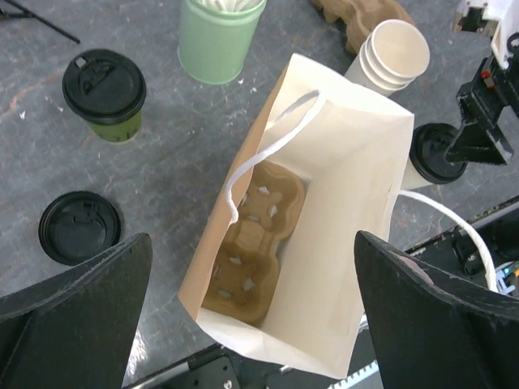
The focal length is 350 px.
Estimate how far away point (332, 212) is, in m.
0.381
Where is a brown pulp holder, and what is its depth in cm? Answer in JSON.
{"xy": [239, 293], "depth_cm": 47.1}
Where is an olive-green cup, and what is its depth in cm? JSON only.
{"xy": [103, 81], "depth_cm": 39.0}
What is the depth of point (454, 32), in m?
0.706
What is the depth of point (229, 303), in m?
0.458
